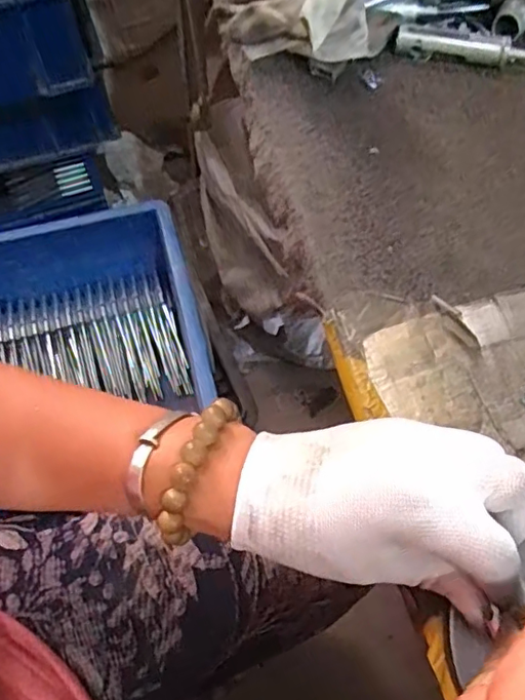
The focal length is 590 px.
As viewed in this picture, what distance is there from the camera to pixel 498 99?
18.20 inches

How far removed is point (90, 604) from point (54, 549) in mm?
54

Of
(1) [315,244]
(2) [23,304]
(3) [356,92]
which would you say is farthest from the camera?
(2) [23,304]

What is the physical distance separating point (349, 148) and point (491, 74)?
0.448ft

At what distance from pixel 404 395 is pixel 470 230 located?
0.428ft

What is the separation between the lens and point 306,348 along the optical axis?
38.85 inches

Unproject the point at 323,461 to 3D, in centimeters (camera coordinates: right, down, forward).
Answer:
(2.8, 5.5, 26.3)

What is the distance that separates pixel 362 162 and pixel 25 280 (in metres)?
0.410

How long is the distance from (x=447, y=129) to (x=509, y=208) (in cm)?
7.6

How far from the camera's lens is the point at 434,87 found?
1.509ft

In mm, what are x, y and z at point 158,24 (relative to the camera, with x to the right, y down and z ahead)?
(-202, -608, 1293)

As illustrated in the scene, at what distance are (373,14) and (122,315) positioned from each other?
1.216 feet

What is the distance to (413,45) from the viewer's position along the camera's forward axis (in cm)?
46.5

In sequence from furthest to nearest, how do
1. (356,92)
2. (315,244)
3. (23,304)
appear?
(23,304) > (356,92) > (315,244)

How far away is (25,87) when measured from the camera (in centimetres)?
83.5

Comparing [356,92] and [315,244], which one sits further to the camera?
[356,92]

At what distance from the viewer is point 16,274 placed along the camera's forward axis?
2.155 feet

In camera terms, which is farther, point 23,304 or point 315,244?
point 23,304

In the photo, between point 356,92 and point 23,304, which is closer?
point 356,92

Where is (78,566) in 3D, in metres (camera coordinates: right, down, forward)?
(-0.129, 0.158, 0.398)

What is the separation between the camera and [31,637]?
37.7 centimetres

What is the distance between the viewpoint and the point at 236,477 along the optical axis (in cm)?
27.2

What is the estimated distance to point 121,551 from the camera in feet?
1.302
